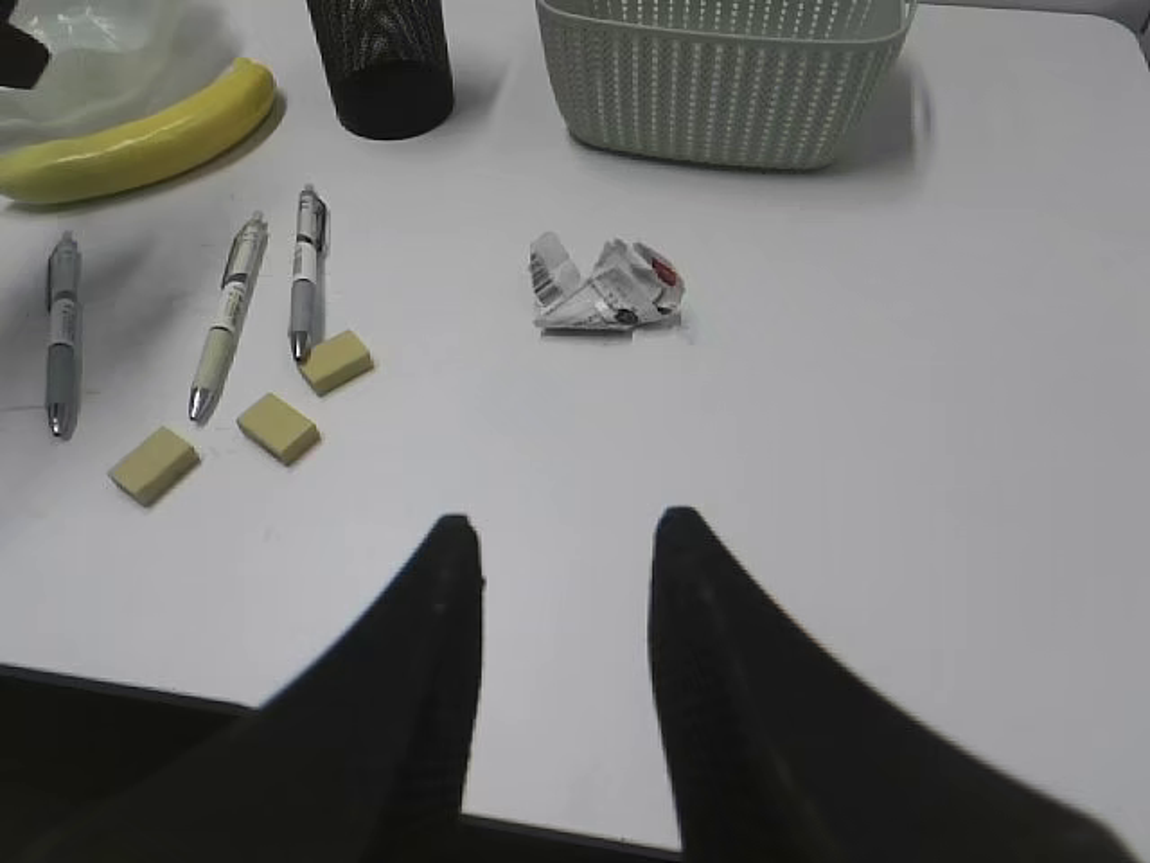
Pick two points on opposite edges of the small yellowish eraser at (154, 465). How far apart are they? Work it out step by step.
Real size ~ 2.3 cm
Edges: (138, 447), (171, 485)
Size in the image = sqrt((171 - 138)**2 + (485 - 447)**2) = 50 px
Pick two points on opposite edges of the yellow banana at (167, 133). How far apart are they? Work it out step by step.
Real size ~ 15.6 cm
Edges: (12, 197), (273, 90)
Size in the image = sqrt((273 - 12)**2 + (197 - 90)**2) = 282 px
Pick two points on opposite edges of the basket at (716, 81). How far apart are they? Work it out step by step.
Real size ~ 17.5 cm
Edges: (552, 84), (877, 84)
Size in the image = 877 - 552 = 325 px
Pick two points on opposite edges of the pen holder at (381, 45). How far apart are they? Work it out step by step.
Real size ~ 7.2 cm
Edges: (325, 73), (448, 56)
Size in the image = sqrt((448 - 325)**2 + (73 - 56)**2) = 124 px
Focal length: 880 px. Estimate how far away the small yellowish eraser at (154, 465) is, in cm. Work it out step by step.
Distance = focal length * real size / size in the image = 880 * 2.3 / 50 = 40.5 cm
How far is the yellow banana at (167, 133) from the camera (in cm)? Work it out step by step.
Distance = focal length * real size / size in the image = 880 * 15.6 / 282 = 48.7 cm
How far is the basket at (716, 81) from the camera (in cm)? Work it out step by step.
Distance = focal length * real size / size in the image = 880 * 17.5 / 325 = 47.4 cm
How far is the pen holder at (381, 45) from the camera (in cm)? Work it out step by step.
Distance = focal length * real size / size in the image = 880 * 7.2 / 124 = 51.1 cm
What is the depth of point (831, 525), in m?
0.37
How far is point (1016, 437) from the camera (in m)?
0.39
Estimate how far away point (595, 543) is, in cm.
36.5
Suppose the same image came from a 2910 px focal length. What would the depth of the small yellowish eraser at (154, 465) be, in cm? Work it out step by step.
Distance = focal length * real size / size in the image = 2910 * 2.3 / 50 = 133.9 cm
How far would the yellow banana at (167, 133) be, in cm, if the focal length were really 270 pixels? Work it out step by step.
Distance = focal length * real size / size in the image = 270 * 15.6 / 282 = 14.9 cm
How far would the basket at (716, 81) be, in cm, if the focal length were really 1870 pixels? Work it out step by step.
Distance = focal length * real size / size in the image = 1870 * 17.5 / 325 = 100.7 cm
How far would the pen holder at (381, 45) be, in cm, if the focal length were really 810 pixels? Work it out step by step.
Distance = focal length * real size / size in the image = 810 * 7.2 / 124 = 47.0 cm
